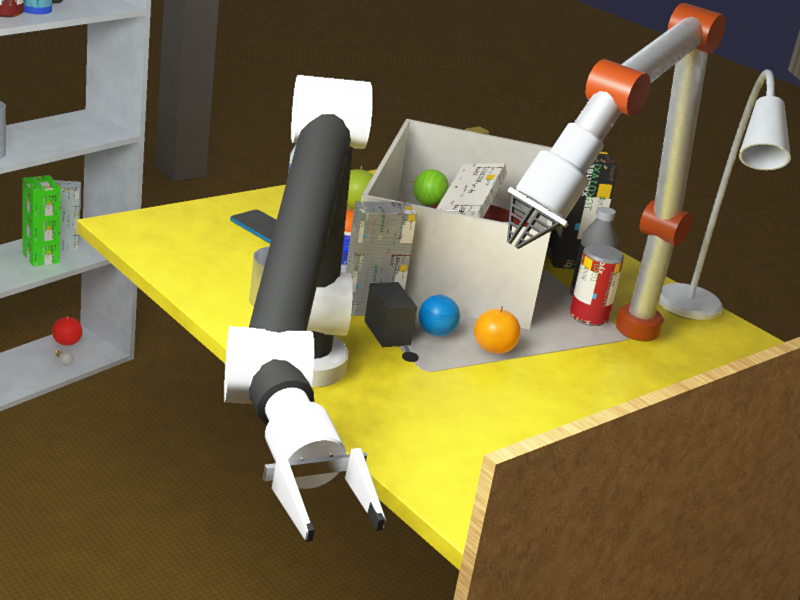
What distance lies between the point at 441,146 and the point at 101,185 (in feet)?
3.713

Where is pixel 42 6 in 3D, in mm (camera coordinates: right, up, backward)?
(-763, 626, -2630)

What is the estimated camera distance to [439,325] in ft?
6.178

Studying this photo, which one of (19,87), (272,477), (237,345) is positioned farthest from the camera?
(19,87)

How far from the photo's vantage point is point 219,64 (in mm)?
5488

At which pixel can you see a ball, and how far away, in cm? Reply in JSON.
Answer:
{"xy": [439, 315], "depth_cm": 187.9}

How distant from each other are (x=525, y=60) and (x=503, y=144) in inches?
161.71

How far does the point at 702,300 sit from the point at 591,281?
0.862ft

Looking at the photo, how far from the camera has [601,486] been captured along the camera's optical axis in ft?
5.061

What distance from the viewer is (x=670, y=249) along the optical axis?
6.374ft

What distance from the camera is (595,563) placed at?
63.96 inches

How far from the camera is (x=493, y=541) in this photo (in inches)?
56.57

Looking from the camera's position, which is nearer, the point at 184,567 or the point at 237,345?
the point at 237,345

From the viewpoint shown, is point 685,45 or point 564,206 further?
point 685,45

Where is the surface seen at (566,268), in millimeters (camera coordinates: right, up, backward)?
(299, 57, -2214)

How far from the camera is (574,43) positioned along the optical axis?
667.8 centimetres

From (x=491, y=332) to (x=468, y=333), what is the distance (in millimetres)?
89

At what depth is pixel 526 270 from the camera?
193.9 centimetres
